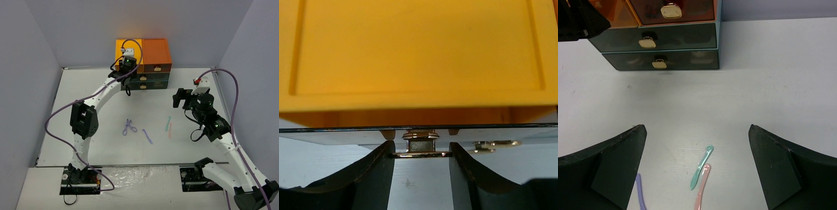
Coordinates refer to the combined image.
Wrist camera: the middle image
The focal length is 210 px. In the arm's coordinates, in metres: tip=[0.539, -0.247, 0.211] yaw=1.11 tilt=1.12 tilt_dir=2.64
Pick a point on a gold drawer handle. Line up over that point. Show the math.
Gold drawer handle: pixel (420, 146)
Where the gripper would land: (421, 146)
Error right in the picture ≈ -0.001 m
Error up in the picture ≈ -0.002 m
Picture right, in the arm's axes = (cos(yaw), sin(yaw)) = (cos(1.11), sin(1.11)) = (0.445, 0.896)
Picture up, in the arm's axes = (-sin(yaw), cos(yaw)) = (-0.896, 0.445)
Move = error right · picture right + error up · picture up = -0.001 · (0.445, 0.896) + (-0.002) · (-0.896, 0.445) = (0.001, -0.002) m
Target = tip + move = (0.539, -0.247) + (0.001, -0.002) = (0.540, -0.249) m
Distance to move = √(0.001² + (-0.002)²) = 0.002 m
Already lined up (within 0.02 m)? 0.002 < 0.02, so yes
